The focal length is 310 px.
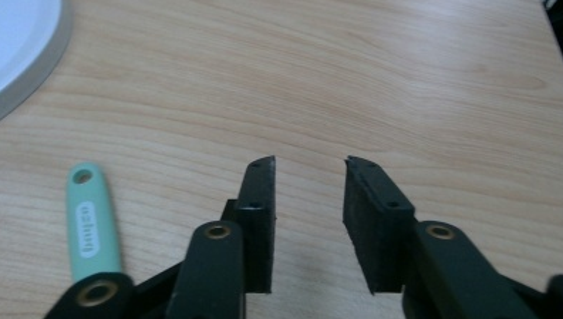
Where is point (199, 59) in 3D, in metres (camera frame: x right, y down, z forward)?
(-0.051, -0.062, 0.193)

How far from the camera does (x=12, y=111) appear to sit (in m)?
0.160

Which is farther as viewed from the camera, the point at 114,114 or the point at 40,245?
the point at 114,114

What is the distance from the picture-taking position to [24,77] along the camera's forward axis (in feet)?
0.531

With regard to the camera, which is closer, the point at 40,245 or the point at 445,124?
the point at 40,245

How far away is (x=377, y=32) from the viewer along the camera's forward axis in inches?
8.84

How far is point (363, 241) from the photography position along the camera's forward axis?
8.3cm

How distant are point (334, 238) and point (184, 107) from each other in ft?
0.348

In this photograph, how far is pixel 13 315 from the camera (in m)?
0.113

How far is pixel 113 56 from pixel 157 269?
0.134m

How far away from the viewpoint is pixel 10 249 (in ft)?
0.409

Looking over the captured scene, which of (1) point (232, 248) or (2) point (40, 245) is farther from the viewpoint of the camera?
(2) point (40, 245)

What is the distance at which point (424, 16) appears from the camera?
241mm

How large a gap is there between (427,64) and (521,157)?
0.082 meters

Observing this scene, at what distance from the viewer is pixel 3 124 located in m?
0.155

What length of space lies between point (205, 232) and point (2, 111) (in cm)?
15.6

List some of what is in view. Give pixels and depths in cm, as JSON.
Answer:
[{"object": "mint-green handle", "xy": [93, 222], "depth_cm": 12.6}]

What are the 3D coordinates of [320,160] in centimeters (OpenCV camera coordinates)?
(2.0, 0.0, 16.1)
